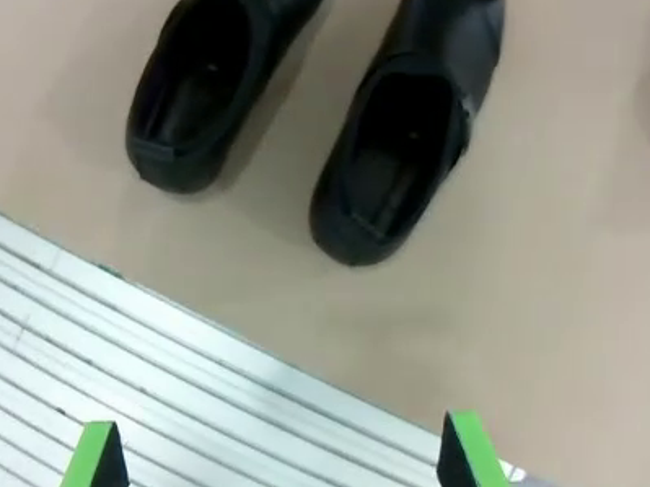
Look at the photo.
Pick the nearer of the point at [456, 118] and the point at [79, 175].
the point at [456, 118]
How far would I have to move to get from the point at [456, 118] to the point at [194, 419] in a straight line (millimeters)?
376 mm
Could you tell me how far apart the point at [44, 479] and the point at [455, 310] really are (millimeters)?
441 mm
